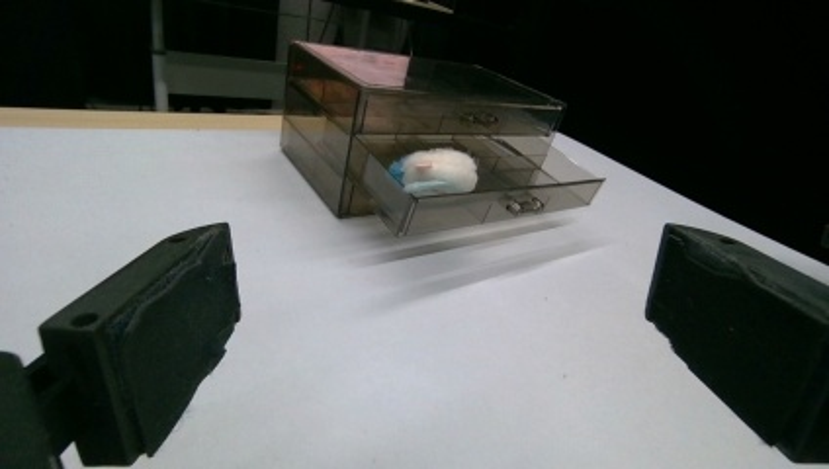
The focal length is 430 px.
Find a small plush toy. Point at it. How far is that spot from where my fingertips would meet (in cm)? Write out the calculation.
Where the fingertips would meet: pixel (452, 242), depth ≈ 11.2 cm
Small plush toy: pixel (436, 170), depth ≈ 27.5 cm
Ahead = object depth - fingertip depth = 27.5 - 11.2 = 16.3 cm
Right of the fingertips ≈ 0.5 cm
Down from the fingertips ≈ -4.3 cm
Distance = √(ahead² + right² + down²) = √(16.3² + 0.5² + (-4.3)²) = 16.9 cm
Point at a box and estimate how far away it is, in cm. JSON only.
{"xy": [378, 104], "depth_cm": 29.8}
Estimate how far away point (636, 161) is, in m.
0.879
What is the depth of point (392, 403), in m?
0.206
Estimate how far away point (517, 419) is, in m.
0.217
